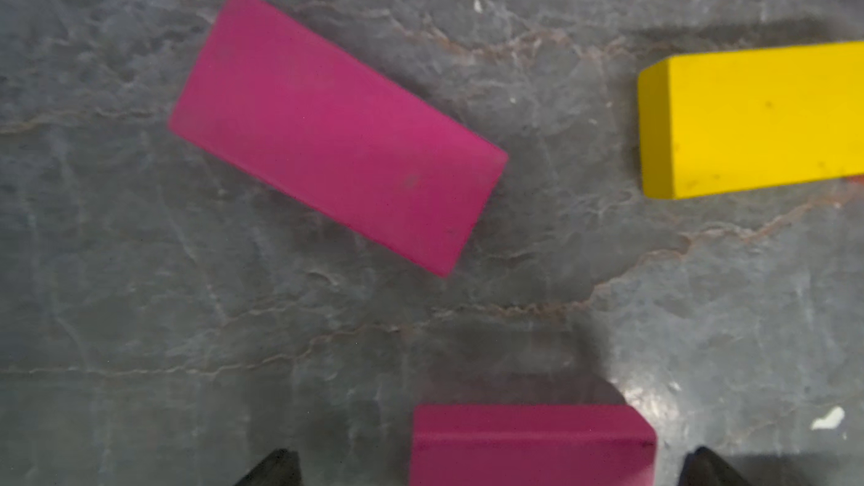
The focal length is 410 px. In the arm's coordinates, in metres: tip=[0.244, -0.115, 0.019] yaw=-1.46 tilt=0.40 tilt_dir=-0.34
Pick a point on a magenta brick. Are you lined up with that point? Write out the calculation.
Magenta brick: pixel (530, 481)
Spot straight below the gripper: (487, 466)
Offset right in the image ≈ 0.011 m
Offset up in the image ≈ -0.004 m
Image right, in the arm's axes = (cos(yaw), sin(yaw)) = (cos(-1.46), sin(-1.46)) = (0.111, -0.994)
Image up, in the arm's axes = (-sin(yaw), cos(yaw)) = (0.994, 0.111)
Move = offset right × image right + offset up × image up = 0.011 × (0.111, -0.994) + (-0.004) × (0.994, 0.111) = (-0.003, -0.011) m
Goal = tip + move = (0.244, -0.115) + (-0.003, -0.011) = (0.241, -0.126) m
Length of the move = √((-0.003)² + (-0.011)²) = 0.011 m
Lined up (within 0.02 m)? 0.011 < 0.02, so yes
